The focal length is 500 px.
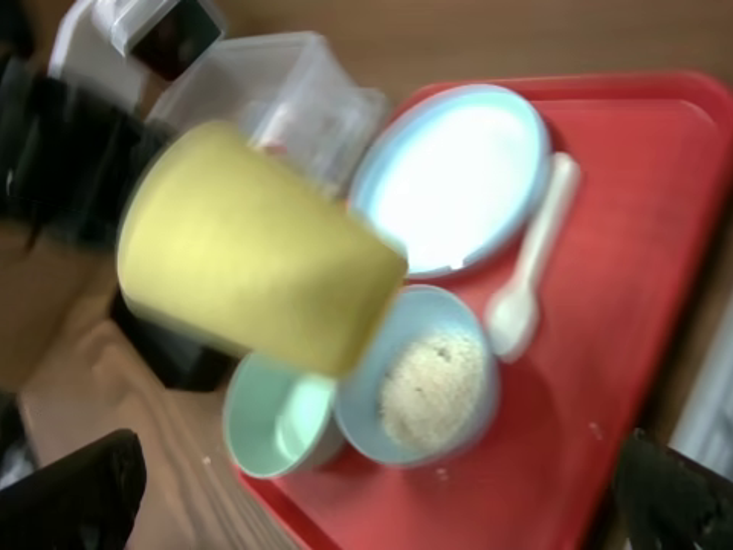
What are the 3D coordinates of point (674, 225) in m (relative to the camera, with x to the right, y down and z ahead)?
(0.196, -0.032, 0.307)

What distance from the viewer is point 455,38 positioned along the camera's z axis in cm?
52.3

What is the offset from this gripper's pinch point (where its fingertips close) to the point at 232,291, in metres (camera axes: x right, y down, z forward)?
(-0.047, -0.029, 0.072)

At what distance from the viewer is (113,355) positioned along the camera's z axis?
2.248 ft

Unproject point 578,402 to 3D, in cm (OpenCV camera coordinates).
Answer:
(13.0, 7.8, 29.9)

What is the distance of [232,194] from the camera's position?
170 millimetres

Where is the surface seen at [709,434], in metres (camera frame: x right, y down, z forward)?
(0.127, 0.059, 0.178)

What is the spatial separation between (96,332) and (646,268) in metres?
0.733

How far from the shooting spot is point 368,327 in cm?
18.1

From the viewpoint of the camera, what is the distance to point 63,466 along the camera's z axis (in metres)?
0.075

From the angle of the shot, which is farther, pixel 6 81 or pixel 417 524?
pixel 417 524

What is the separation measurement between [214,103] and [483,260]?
519 mm

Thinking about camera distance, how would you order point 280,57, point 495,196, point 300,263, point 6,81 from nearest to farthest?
point 300,263
point 6,81
point 495,196
point 280,57

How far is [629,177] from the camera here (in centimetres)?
33.9

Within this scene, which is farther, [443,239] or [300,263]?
[443,239]

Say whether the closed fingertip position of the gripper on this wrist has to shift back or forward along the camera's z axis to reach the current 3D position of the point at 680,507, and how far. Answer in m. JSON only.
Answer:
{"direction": "back", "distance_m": 0.020}

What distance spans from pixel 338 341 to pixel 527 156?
0.933ft

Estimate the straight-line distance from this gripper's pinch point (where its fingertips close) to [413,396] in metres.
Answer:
0.267

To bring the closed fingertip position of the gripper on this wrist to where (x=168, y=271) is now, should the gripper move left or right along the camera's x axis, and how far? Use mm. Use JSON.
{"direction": "left", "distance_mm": 69}

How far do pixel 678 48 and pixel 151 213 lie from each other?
0.387 meters

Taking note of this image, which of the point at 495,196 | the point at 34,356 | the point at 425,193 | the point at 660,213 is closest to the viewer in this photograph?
the point at 660,213

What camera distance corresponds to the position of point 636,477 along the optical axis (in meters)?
0.087

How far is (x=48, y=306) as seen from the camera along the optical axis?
2.725 feet

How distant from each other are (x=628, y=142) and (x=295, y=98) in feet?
0.984

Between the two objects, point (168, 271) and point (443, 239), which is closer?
point (168, 271)

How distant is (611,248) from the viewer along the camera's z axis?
0.326 m

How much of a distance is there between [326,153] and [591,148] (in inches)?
10.74
